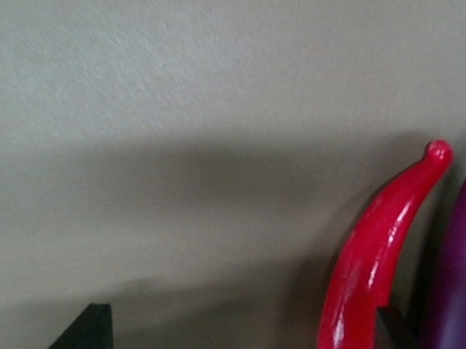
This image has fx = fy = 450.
If the arm jogs its gripper a bit to the left in the camera image, does that move it toward or away from the chili at x=372, y=268? Answer: away from
In the camera's view, shifting the gripper which way, right or left, would widen the sideways gap to the chili at x=372, y=268? Answer: left
